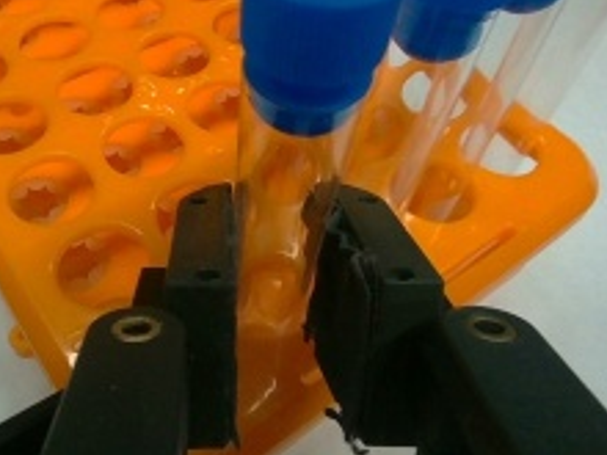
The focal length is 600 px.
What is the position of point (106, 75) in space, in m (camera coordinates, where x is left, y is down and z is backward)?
(0.050, -0.038, -0.144)

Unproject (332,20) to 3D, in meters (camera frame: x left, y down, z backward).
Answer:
(-0.002, -0.017, -0.049)

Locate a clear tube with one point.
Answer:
[296, 133]

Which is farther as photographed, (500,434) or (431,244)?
(431,244)

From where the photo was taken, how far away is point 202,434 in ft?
0.271

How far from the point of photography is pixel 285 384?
0.094 m

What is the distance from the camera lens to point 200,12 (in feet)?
0.528

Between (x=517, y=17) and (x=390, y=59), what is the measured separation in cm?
3.4

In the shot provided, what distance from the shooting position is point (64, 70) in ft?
0.464

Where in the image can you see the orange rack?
(51, 92)

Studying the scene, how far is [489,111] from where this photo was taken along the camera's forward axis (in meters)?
0.117

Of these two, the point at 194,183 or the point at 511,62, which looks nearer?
the point at 511,62

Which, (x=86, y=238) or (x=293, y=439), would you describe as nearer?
(x=293, y=439)

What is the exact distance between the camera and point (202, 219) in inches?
3.59

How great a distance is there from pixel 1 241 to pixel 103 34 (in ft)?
0.219

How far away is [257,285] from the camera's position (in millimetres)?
86

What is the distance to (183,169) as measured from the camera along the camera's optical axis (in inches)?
5.11

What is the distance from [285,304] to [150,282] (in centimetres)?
2.0

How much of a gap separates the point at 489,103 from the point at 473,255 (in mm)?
31
